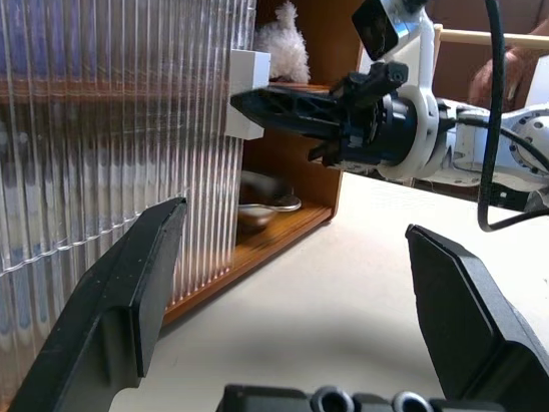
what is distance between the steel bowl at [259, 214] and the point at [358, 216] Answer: 18.7cm
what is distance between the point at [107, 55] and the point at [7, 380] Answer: 16.4cm
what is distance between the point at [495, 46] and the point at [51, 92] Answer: 22.5cm
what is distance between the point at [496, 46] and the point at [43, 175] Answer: 23.9cm
